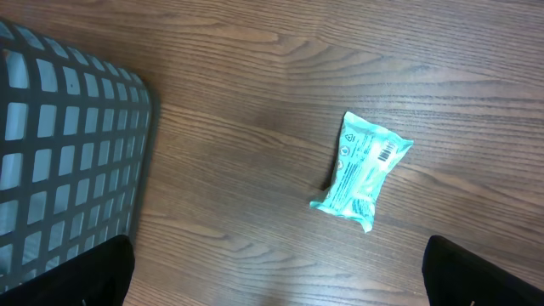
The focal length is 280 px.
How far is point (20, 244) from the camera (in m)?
0.213
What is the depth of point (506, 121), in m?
0.317
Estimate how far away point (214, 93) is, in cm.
38.0
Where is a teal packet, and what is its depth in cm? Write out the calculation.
Position in the image: (372, 149)
Edges: (338, 216), (380, 126)
Apparent span = √((380 - 338)² + (216 - 126)²) = 99 px
Real span ≈ 12.2 cm
Depth = focal length × real span / apparent span = 280 × 12.2 / 99 = 34.5 cm
